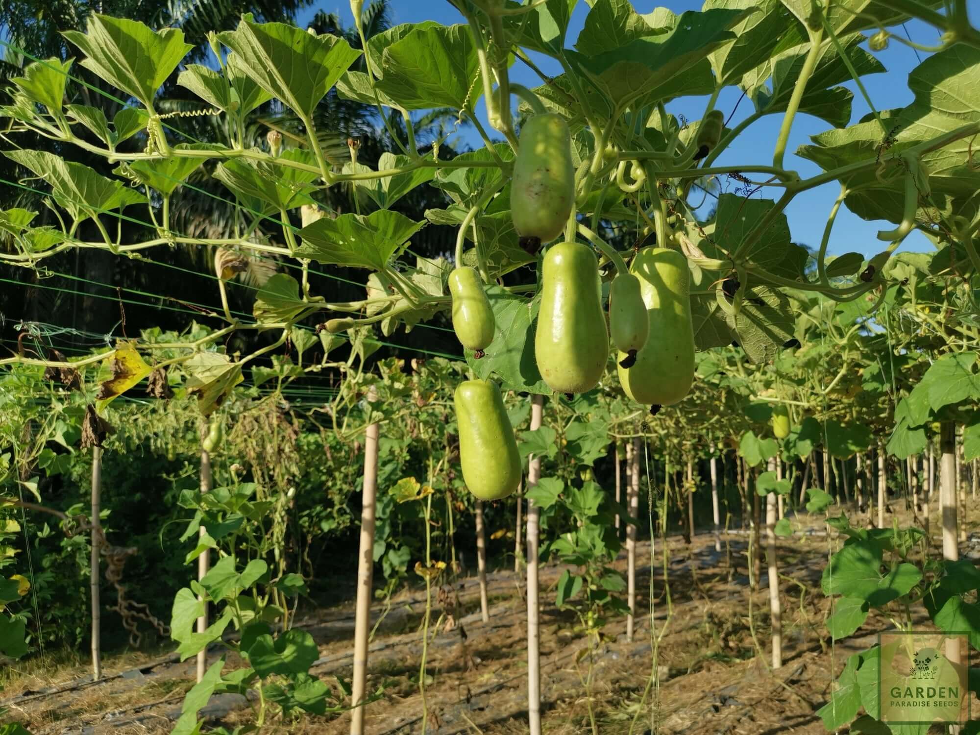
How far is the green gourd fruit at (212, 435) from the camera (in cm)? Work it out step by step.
Endpoints: (219, 421), (208, 452)
Actual size: about 10.2 cm
Size in the image = sqrt((219 - 208)^2 + (452 - 421)^2) = 33 px
Focal length: about 740 px
Depth = focal length * actual size / size in the image = 740 * 10.2 / 33 = 228.7 cm
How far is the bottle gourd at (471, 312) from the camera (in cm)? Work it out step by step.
Endpoints: (464, 266), (479, 357)
Actual size: about 9.0 cm
Size in the image = sqrt((479 - 464)^2 + (357 - 266)^2) = 92 px
Depth = focal length * actual size / size in the image = 740 * 9.0 / 92 = 72.4 cm
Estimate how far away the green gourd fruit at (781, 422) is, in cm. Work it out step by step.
Endpoints: (779, 405), (782, 439)
Actual size: about 16.6 cm
Size in the image = sqrt((782 - 779)^2 + (439 - 405)^2) = 34 px
Depth = focal length * actual size / size in the image = 740 * 16.6 / 34 = 361.3 cm
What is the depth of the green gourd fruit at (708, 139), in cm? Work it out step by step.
Endpoints: (714, 109), (698, 162)
Actual size: about 6.3 cm
Size in the image = sqrt((714 - 698)^2 + (162 - 109)^2) = 55 px
Depth = focal length * actual size / size in the image = 740 * 6.3 / 55 = 84.8 cm
